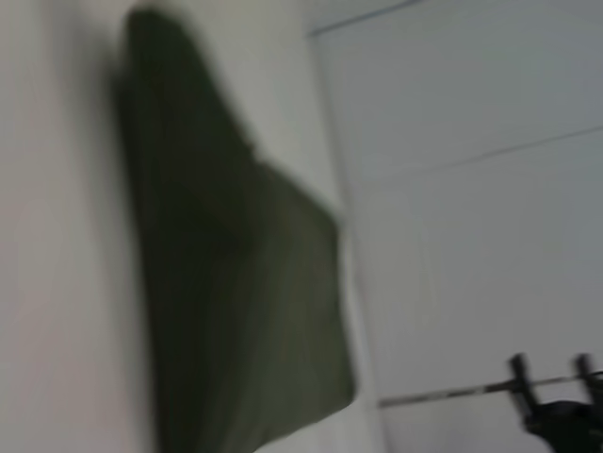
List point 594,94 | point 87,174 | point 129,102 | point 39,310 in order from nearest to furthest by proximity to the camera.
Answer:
point 39,310
point 87,174
point 129,102
point 594,94

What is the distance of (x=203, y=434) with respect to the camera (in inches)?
9.82

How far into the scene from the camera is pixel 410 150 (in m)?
1.057

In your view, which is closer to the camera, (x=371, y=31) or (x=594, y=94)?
(x=594, y=94)

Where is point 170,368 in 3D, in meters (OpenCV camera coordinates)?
(-0.055, 0.061, 0.255)

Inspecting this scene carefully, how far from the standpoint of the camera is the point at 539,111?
101.3 cm

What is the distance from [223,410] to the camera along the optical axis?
0.839 ft

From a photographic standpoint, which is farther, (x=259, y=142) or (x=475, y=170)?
(x=475, y=170)

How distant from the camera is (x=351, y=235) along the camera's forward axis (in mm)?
1004

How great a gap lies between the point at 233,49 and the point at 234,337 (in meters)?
0.346

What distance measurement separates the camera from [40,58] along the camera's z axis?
0.238 meters

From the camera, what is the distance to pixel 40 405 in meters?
0.190

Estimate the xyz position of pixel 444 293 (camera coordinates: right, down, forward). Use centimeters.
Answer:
(24.0, 10.1, 92.6)

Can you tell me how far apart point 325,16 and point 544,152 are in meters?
0.519

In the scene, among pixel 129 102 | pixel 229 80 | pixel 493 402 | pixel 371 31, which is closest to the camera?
pixel 129 102

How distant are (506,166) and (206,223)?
0.837 meters

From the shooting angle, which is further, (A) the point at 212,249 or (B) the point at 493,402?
(B) the point at 493,402

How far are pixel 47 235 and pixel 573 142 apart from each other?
95.3 centimetres

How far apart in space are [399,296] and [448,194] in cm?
20.3

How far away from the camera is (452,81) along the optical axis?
3.570 ft

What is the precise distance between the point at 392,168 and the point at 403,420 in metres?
0.440

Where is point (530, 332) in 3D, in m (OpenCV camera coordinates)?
(0.351, 0.152, 0.862)

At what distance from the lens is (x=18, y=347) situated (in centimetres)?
18.6
